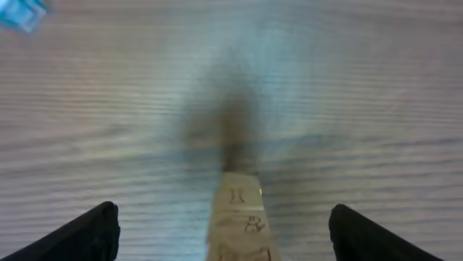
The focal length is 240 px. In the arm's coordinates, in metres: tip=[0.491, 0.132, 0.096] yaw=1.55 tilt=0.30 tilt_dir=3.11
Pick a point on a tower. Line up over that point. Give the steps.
Tower: pixel (239, 225)
Where the gripper would land: (229, 157)
Error right in the picture ≈ 0.004 m
Error up in the picture ≈ -0.015 m
Picture right, in the arm's axes = (cos(yaw), sin(yaw)) = (cos(1.55), sin(1.55)) = (0.021, 1.000)
Picture up, in the arm's axes = (-sin(yaw), cos(yaw)) = (-1.000, 0.021)
Move = error right * picture right + error up * picture up = 0.004 * (0.021, 1.000) + (-0.015) * (-1.000, 0.021) = (0.015, 0.004) m
New position = tip + move = (0.491, 0.132) + (0.015, 0.004) = (0.506, 0.136) m
Length of the move = sqrt(0.015^2 + 0.004^2) = 0.016 m
Lined up before the move (within 0.02 m)? 0.016 < 0.02, so yes
